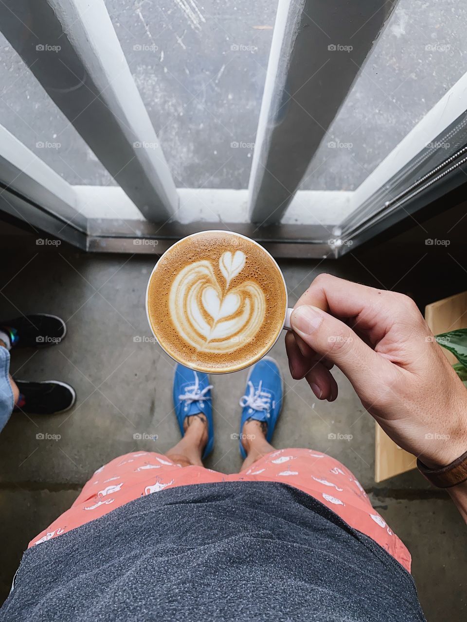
Q: Which sits closer to the camera, the spot at (338, 531) or the spot at (6, 502), in this frame?
A: the spot at (338, 531)
Q: How much distance separates the camera from the blue sneaker at (262, 396)? Answer in millimeters. A rough figure will do.
A: about 1141mm
Q: How much distance separates the camera from the black sneaker at (44, 397)? Answer in millimeters. A rough figure will do.
A: about 1156mm
Q: Give me the depth of the spot at (193, 253). Answer in millimeters. A rough figure will do.
A: about 615mm
Q: Estimate depth: the spot at (407, 311). Answer in millimeters. A rough figure will do.
A: about 619mm
Q: If you stretched a string from the black sneaker at (44, 397) straight to the blue sneaker at (262, 396), how long would it be? Answer in millimeters. A rough figure will do.
A: about 582mm
